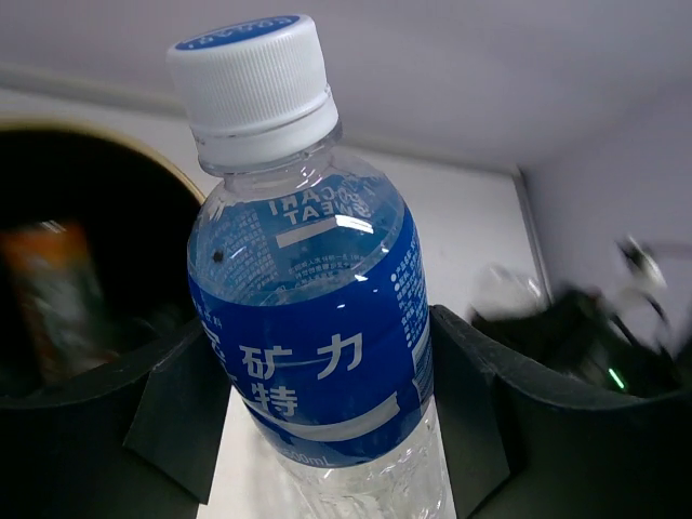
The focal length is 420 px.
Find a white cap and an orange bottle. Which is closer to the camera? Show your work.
White cap: pixel (251, 67), depth: about 7.8 cm
Orange bottle: pixel (54, 292), depth: about 35.1 cm
Comparison: 7.8 < 35.1
Closer to the camera: white cap
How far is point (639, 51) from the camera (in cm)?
63.8
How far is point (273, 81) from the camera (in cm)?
8.1
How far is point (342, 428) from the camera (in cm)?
10.5
